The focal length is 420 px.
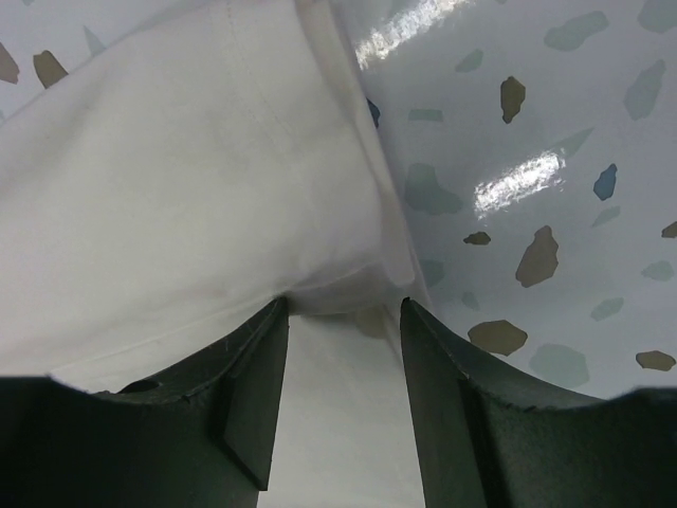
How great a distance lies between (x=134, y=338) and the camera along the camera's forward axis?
173 millimetres

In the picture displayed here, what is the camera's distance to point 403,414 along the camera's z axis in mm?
177

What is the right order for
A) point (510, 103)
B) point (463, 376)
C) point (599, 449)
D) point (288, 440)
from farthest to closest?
point (288, 440) → point (510, 103) → point (463, 376) → point (599, 449)

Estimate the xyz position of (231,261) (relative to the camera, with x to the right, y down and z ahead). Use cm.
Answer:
(-4.2, 0.0, 15.2)

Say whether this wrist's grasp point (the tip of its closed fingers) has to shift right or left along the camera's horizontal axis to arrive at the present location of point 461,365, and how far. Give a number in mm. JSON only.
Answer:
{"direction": "right", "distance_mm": 25}

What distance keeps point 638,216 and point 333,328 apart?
4.38 inches

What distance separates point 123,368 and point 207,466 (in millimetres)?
140

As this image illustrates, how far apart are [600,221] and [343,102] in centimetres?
9.2

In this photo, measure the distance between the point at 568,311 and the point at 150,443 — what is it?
144 millimetres

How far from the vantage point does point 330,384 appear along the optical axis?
17.6 cm

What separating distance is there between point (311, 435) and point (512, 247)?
0.121 meters

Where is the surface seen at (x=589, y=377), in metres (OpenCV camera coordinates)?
(0.094, 0.045, 0.159)

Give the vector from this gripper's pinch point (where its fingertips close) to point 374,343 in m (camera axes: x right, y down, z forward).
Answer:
(0.012, 0.014, 0.013)

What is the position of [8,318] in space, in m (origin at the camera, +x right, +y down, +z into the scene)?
(-0.147, 0.025, 0.179)

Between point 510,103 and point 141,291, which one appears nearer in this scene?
point 510,103

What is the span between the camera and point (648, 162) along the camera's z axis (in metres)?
0.127

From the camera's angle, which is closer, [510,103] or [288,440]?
[510,103]

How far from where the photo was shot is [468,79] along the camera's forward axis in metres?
0.125

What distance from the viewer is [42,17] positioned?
136 millimetres

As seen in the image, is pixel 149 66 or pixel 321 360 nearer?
pixel 149 66

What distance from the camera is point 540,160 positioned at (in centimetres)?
13.1

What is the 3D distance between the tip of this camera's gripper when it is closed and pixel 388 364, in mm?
35

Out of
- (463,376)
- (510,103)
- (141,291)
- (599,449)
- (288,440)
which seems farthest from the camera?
(288,440)

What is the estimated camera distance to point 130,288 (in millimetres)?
162

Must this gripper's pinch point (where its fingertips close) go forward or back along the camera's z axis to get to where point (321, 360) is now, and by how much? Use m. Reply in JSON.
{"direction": "forward", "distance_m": 0.021}

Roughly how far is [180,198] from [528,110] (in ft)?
0.391

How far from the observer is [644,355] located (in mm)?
152
